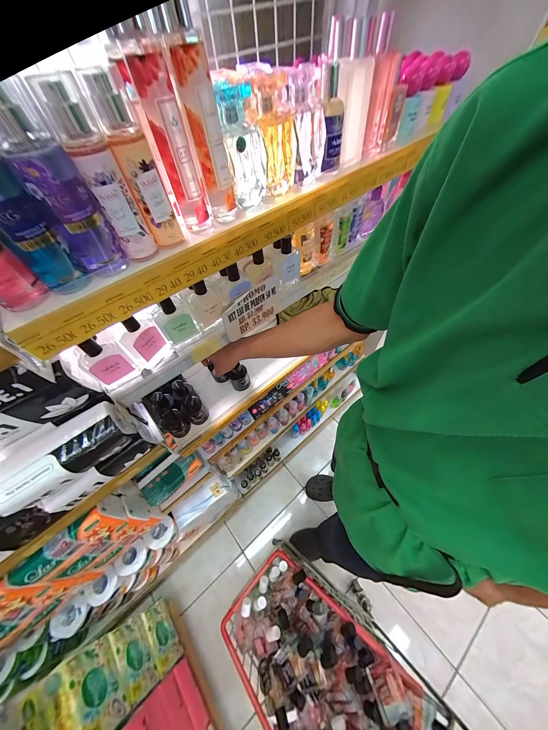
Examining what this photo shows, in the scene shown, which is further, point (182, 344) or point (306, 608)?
point (306, 608)

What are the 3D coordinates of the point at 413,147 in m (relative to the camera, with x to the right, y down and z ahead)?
(0.243, -0.378, 0.415)

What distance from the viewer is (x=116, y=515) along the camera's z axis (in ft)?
1.841

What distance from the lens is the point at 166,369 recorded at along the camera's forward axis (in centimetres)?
42.8

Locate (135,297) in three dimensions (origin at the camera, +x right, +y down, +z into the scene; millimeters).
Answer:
(-156, -77, 270)

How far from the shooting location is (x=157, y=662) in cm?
75.0

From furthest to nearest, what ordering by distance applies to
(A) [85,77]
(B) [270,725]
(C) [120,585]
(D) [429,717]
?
(C) [120,585]
(B) [270,725]
(D) [429,717]
(A) [85,77]

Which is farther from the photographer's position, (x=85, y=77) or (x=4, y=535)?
(x=4, y=535)

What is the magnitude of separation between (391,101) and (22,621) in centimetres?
126.0

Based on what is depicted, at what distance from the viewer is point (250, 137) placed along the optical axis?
0.978ft

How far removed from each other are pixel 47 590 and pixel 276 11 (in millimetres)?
1319

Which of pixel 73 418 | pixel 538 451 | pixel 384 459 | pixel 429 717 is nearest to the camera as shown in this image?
pixel 538 451

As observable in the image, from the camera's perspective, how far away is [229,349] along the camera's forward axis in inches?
20.06

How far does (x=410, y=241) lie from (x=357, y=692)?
2.786 feet

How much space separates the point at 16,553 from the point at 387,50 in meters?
1.012

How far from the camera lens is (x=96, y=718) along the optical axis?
55.2 cm

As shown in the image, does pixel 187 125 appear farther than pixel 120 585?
No

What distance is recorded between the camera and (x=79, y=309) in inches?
9.54

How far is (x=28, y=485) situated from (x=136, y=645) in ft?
2.635

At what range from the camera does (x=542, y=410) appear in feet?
0.520

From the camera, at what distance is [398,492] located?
0.317 meters

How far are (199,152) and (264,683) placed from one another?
3.245ft

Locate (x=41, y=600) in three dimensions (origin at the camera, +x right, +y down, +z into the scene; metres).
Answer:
(-0.520, 0.526, 0.535)
